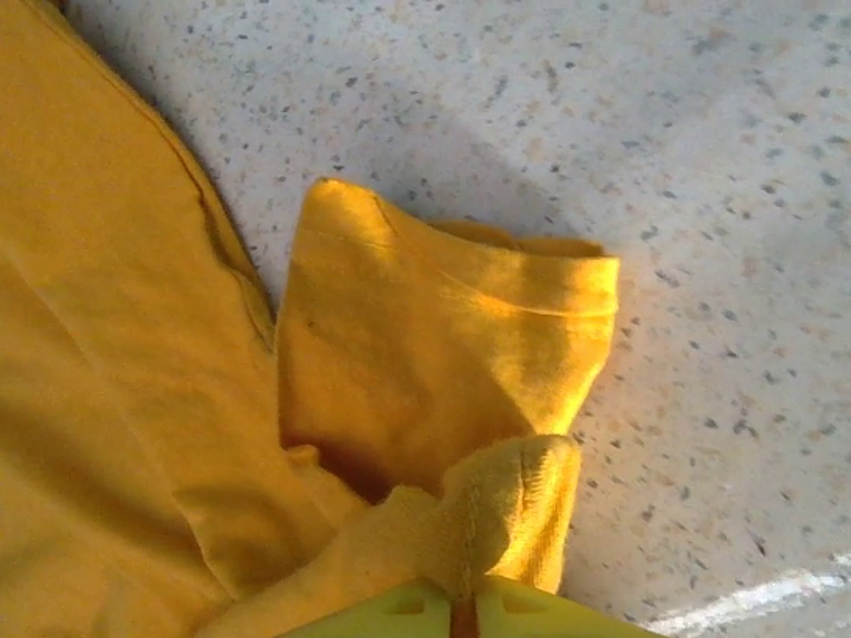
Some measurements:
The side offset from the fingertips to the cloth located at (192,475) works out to 9.0 cm to the left.
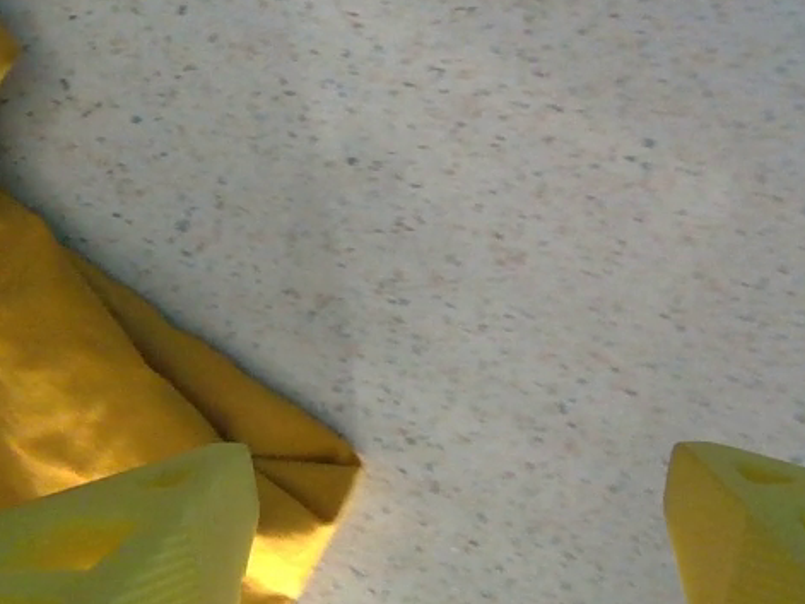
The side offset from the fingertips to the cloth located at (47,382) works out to 12.3 cm to the left.
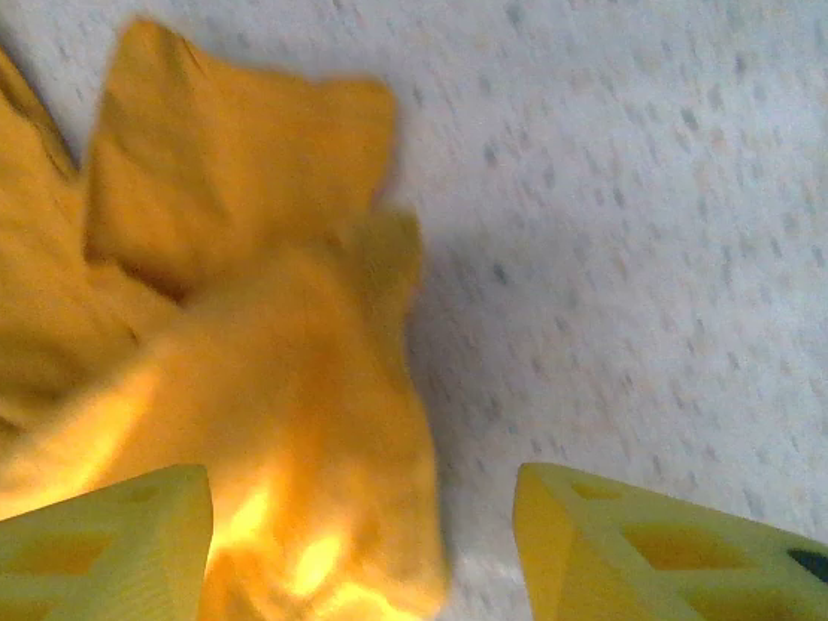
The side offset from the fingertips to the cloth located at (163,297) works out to 5.3 cm to the left.
